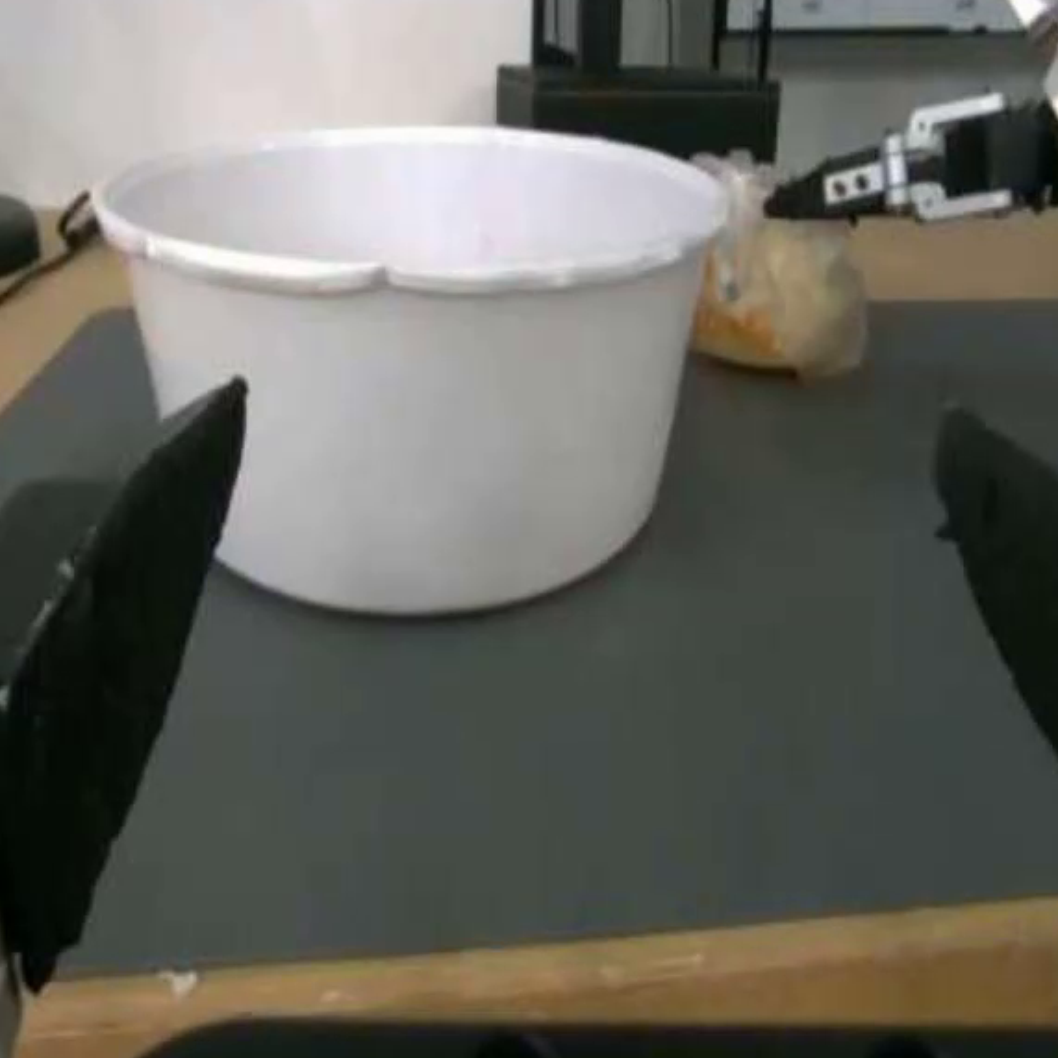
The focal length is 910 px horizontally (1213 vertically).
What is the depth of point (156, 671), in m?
0.10
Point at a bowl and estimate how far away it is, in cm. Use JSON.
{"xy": [428, 341], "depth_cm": 24.5}
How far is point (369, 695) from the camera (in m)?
0.26
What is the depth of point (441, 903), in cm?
20.0
